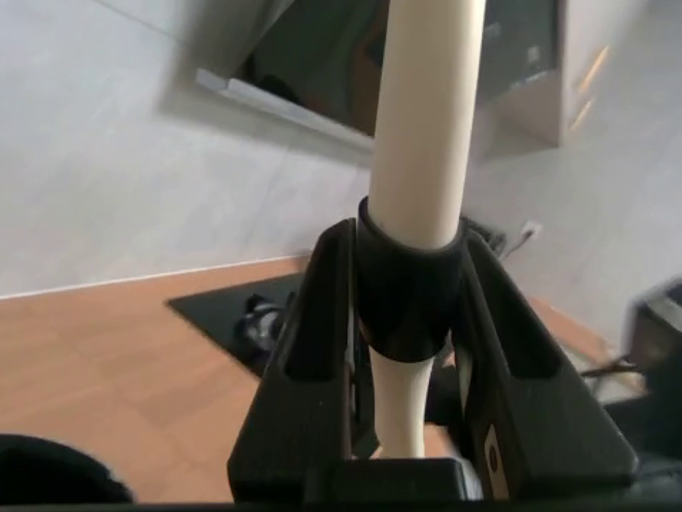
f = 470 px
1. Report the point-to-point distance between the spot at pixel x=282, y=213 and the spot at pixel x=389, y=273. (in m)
Close to 1.038 m.
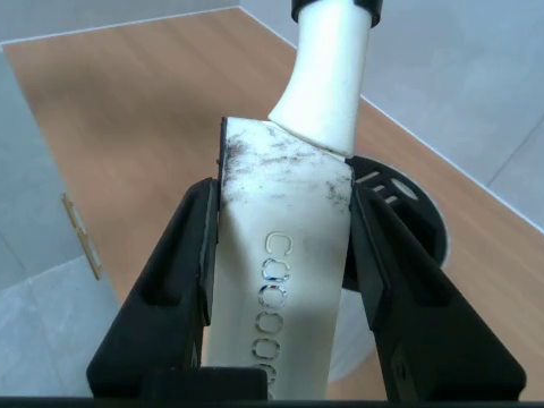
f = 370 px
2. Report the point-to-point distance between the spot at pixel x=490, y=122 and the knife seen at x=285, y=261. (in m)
Close to 0.549 m.
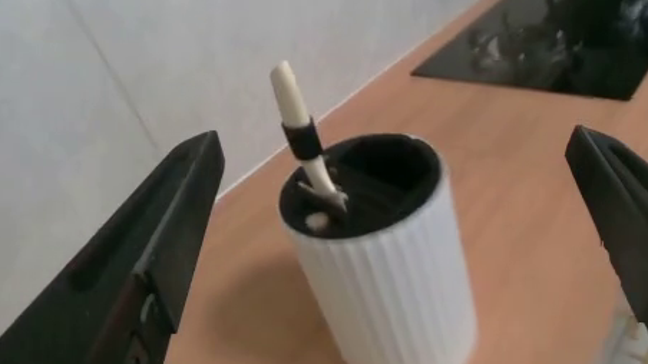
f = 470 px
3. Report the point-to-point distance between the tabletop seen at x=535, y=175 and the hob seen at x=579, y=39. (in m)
Close to 0.451 m.
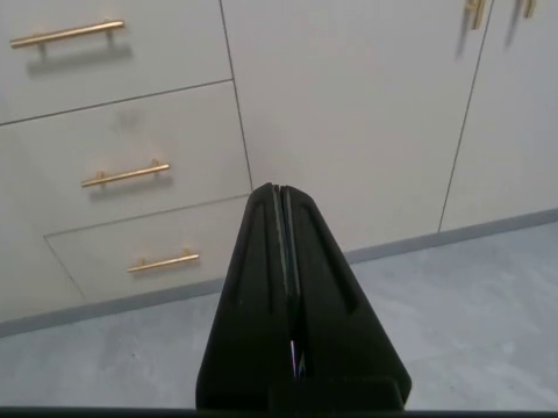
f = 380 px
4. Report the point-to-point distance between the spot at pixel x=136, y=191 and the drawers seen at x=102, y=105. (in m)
Close to 0.152 m.
